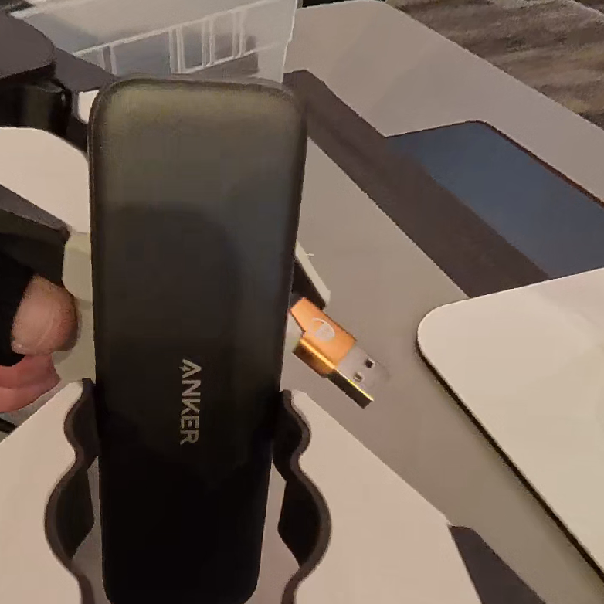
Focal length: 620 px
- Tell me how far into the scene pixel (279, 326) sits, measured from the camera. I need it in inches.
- Around 5.1 inches
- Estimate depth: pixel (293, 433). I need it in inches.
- Around 4.7 inches
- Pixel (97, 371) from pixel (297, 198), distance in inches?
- Around 2.0 inches
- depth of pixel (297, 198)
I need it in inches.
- Around 4.9 inches
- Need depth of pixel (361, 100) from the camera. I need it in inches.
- Around 20.8 inches
